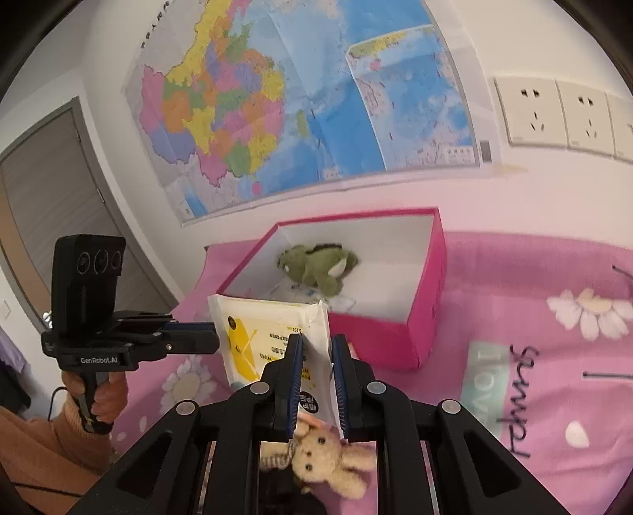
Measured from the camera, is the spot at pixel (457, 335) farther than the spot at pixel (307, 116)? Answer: no
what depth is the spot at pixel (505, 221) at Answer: The spot at pixel (505, 221) sits about 253mm away.
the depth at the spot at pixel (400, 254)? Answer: Its depth is about 345mm.
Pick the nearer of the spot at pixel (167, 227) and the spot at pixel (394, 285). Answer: The spot at pixel (394, 285) is nearer the lens.
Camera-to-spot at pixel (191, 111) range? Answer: About 407mm from the camera.
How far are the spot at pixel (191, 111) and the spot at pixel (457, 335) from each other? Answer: About 649mm.
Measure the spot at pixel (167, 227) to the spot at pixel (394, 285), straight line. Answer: About 972mm, straight-line.
